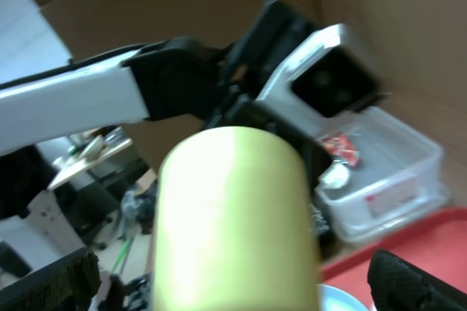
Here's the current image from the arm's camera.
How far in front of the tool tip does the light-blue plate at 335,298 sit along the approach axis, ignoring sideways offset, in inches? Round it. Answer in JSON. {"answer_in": 9}
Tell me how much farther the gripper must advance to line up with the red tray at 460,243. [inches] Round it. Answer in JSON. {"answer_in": 10}
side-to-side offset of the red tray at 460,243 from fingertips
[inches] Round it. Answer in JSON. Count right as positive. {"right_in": 13}
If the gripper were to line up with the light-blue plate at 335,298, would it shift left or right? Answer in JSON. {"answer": "right"}
